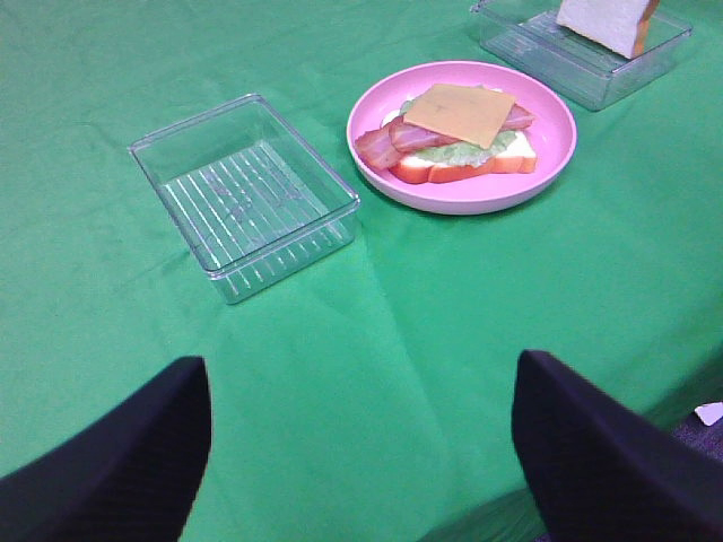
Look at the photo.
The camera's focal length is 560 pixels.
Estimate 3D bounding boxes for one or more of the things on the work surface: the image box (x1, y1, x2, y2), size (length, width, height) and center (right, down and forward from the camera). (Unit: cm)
1. clear plastic container: [129, 94, 359, 304], [19.2, 13.2, 4.8], [-10.3, -7.2, 49.2] cm

